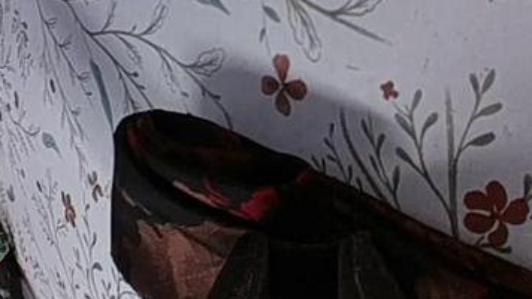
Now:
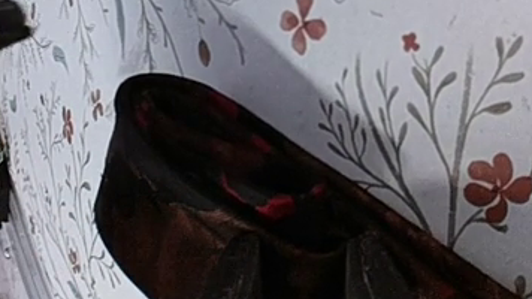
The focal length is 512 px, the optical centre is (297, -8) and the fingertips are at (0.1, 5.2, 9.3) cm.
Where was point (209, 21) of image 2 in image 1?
[193, 94]
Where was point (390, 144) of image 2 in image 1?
[386, 188]
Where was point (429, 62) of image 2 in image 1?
[410, 106]
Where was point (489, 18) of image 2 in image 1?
[460, 57]
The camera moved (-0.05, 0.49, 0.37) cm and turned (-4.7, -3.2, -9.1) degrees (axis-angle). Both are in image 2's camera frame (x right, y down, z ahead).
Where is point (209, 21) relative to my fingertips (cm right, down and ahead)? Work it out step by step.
In image 1: (193, 94)
Lens distortion: too large to triangulate
Estimated depth ≈ 14.7 cm
Right of the camera = (x − centre x) × depth ÷ focal length = (209 − 297) × 14.7 ÷ 512 = -2.5 cm
Down from the camera = (y − centre y) × depth ÷ focal length = (21 − (-8)) × 14.7 ÷ 512 = 0.8 cm
From the fingertips = (right, down, depth) − fingertips = (-2.5, 0.8, 14.7) − (0.1, 5.2, 9.3) = (-2.6, -4.4, 5.4) cm
Would the fingertips close on that exact spot? no
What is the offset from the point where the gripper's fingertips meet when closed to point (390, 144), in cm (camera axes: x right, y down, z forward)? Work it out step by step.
In image 1: (386, 188)
Lens distortion: too large to triangulate
Estimated depth ≈ 9.8 cm
Right of the camera = (x − centre x) × depth ÷ focal length = (390 − 297) × 9.8 ÷ 512 = 1.8 cm
Down from the camera = (y − centre y) × depth ÷ focal length = (144 − (-8)) × 9.8 ÷ 512 = 2.9 cm
From the fingertips = (right, down, depth) − fingertips = (1.8, 2.9, 9.8) − (0.1, 5.2, 9.3) = (1.7, -2.3, 0.5) cm
Would the fingertips close on that exact spot? maybe
